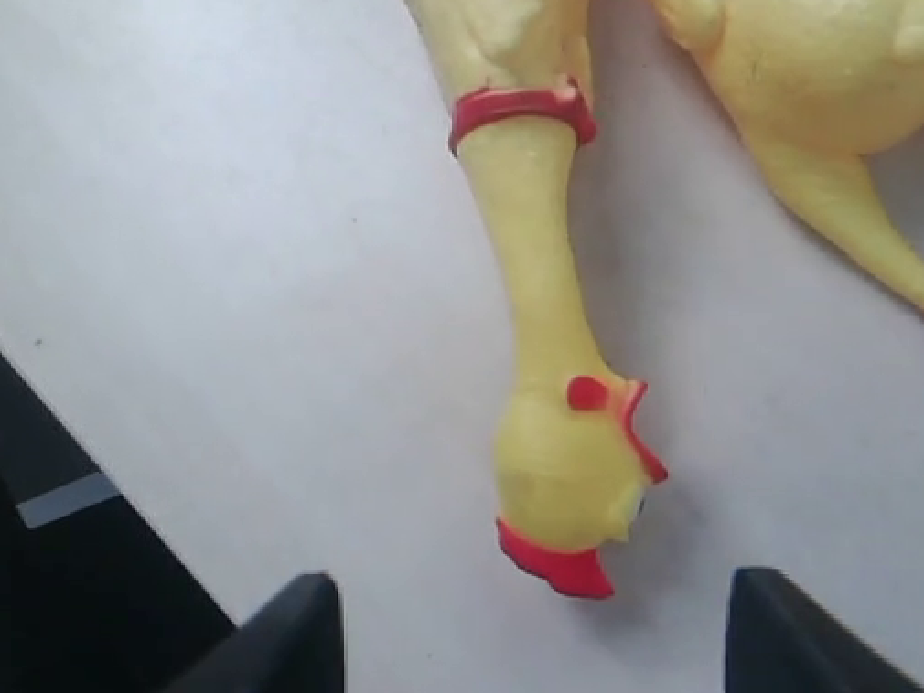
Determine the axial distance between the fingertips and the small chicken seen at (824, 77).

approx. 20.5 cm

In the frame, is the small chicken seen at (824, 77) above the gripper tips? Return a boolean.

true

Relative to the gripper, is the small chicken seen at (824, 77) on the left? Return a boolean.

false

